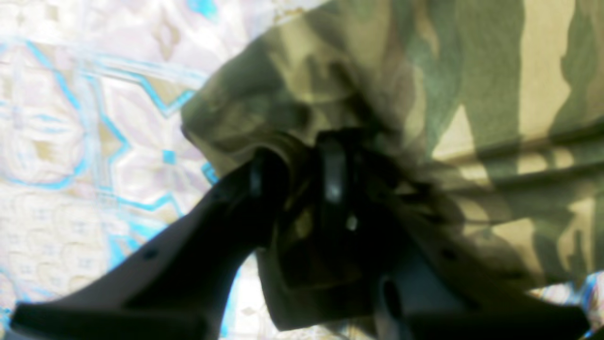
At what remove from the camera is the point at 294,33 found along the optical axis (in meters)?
0.102

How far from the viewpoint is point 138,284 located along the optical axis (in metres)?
0.052

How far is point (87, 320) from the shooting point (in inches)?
1.56

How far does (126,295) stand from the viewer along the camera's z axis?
1.95 inches

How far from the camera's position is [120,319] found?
0.040 metres

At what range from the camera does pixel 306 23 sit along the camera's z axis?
3.96 inches
